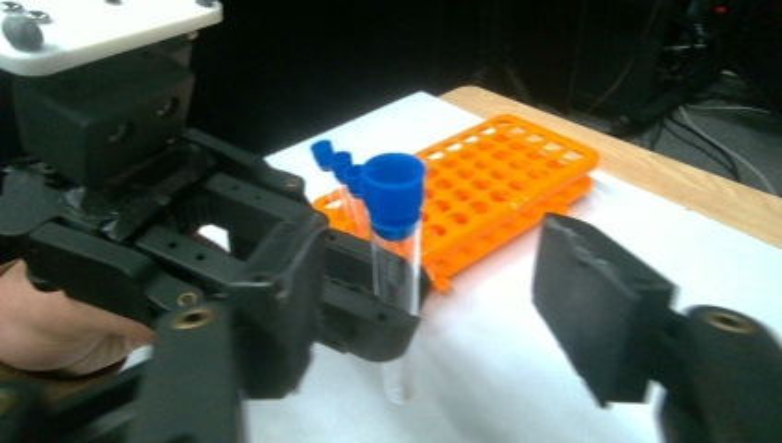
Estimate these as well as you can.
Question: How long do you think the blue cap at x=395, y=170 is? In millimetres, please.
Answer: I'd say 22 mm.

Question: What gripper opening do I need for the blue cap at x=395, y=170? In millimetres, please.
Answer: Approximately 15 mm.

Question: Does the orange rack at x=509, y=170 or the blue cap at x=395, y=170 sit farther from the camera?
Answer: The orange rack, by depth.

Question: How far is the blue cap at x=395, y=170 away from the orange rack at x=509, y=170? In millimetres, please.
Answer: About 273 mm, straight-line.

